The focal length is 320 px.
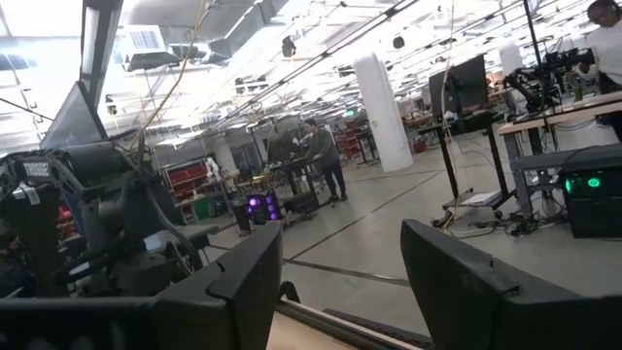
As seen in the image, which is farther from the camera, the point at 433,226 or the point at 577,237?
the point at 433,226

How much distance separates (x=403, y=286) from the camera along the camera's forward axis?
217.2 cm

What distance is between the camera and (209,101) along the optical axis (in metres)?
4.97

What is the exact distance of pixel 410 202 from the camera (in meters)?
3.95

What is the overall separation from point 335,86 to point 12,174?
5168 millimetres

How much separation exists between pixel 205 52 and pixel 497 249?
12.642 feet

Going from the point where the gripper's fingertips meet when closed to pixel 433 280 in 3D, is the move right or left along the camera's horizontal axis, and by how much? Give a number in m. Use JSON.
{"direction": "right", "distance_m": 0.022}

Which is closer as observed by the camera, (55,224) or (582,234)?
(55,224)

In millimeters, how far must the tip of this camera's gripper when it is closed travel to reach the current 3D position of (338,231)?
3656

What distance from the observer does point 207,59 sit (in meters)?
4.07

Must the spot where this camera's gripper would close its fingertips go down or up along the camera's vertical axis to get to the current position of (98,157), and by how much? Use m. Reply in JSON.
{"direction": "up", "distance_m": 0.044}

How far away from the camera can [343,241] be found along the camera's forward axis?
3.35 meters

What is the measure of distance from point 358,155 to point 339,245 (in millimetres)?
2549

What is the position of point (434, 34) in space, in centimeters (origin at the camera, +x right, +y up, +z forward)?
(185.8, 216.0, 474.4)

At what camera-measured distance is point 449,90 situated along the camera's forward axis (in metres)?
2.96

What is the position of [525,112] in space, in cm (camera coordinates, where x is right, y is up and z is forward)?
(174.4, 53.0, 255.6)

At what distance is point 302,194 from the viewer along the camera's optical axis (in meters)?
4.78

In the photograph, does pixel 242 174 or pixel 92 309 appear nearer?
pixel 92 309

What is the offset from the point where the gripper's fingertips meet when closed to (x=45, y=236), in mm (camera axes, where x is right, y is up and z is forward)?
(-493, -89, 454)

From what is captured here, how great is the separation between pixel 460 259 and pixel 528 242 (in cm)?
266.7

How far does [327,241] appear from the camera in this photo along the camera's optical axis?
3.49 meters

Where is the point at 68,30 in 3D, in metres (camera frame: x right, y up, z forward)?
(-2.301, 1.381, 2.940)

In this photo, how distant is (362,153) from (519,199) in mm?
3100

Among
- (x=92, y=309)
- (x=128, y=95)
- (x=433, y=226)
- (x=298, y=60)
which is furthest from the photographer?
(x=298, y=60)

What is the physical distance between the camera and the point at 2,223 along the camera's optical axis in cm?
52.5

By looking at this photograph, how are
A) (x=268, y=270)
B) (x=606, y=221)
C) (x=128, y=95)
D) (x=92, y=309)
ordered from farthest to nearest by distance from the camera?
(x=128, y=95)
(x=606, y=221)
(x=268, y=270)
(x=92, y=309)

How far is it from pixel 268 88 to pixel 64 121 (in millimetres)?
4367
